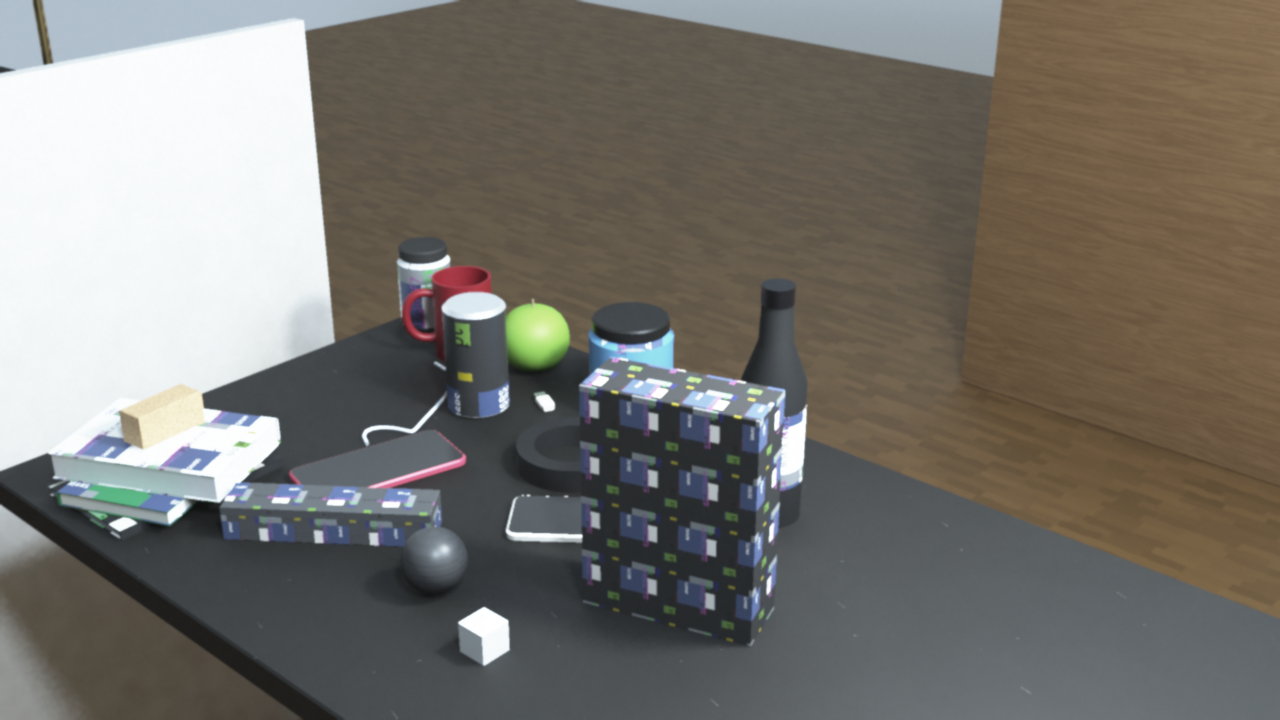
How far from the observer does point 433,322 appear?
1719mm

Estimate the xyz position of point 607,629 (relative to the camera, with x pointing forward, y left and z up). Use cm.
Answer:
(118.1, 2.7, -22.2)

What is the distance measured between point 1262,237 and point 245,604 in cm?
218.0

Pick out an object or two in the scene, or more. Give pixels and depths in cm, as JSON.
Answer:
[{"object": "can", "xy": [476, 355], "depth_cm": 148.3}, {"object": "box", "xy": [680, 497], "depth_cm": 112.9}]

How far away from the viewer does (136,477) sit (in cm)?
133.0

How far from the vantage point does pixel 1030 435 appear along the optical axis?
3.050 metres

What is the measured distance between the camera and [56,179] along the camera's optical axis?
165.7 cm

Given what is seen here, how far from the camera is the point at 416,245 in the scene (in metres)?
1.704

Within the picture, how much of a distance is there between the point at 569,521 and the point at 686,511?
214 mm

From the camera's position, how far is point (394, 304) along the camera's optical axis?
3688 millimetres

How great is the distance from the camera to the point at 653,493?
113.9cm

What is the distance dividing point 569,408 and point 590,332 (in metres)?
0.096

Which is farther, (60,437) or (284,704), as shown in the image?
(60,437)

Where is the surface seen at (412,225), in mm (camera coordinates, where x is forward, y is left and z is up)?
(4229, 673, 398)

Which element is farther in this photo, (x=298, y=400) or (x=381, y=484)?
(x=298, y=400)

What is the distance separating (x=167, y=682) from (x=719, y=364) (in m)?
1.672

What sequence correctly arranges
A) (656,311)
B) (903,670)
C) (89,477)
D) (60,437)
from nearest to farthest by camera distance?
(903,670) → (89,477) → (656,311) → (60,437)

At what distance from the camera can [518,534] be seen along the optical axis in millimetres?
1299
